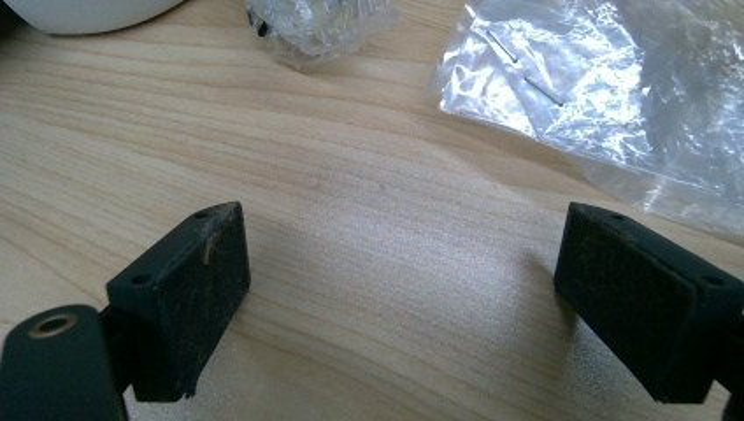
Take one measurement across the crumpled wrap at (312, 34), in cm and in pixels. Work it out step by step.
Real size ~ 4.1 cm
Edge pixels: (257, 34), (371, 34)
Apparent size = 371 - 257 = 114 px
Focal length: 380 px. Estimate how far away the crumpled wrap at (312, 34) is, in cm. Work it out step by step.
Distance = focal length * real size / apparent size = 380 * 4.1 / 114 = 13.7 cm
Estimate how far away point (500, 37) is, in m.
0.131
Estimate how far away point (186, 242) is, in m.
0.069
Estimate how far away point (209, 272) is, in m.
0.073
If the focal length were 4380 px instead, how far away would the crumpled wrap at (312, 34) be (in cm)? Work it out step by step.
Distance = focal length * real size / apparent size = 4380 * 4.1 / 114 = 157.5 cm
